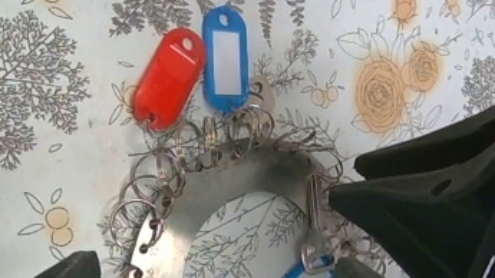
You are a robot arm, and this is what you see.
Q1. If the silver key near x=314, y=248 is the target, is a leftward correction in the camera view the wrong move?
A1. yes

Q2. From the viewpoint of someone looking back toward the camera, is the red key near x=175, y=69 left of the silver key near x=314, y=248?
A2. no

